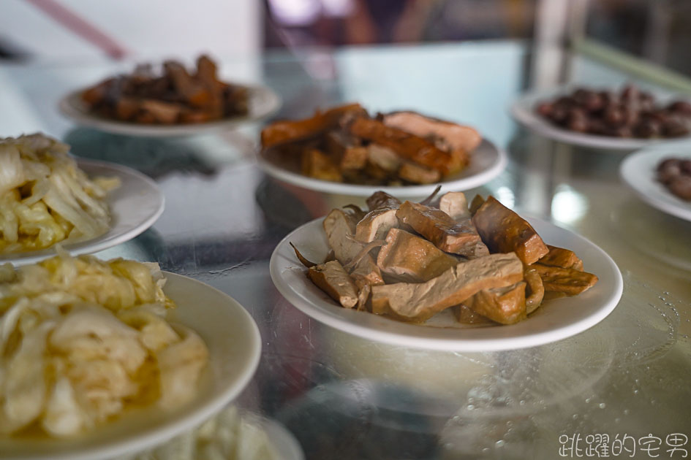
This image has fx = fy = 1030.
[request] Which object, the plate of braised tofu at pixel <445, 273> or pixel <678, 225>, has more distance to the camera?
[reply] pixel <678, 225>
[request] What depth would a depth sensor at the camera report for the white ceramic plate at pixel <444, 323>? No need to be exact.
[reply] 19 in
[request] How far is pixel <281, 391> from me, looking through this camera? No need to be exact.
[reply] 18 in
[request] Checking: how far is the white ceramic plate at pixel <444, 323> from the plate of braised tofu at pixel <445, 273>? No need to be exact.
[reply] 1 in
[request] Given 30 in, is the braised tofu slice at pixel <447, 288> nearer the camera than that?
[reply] yes
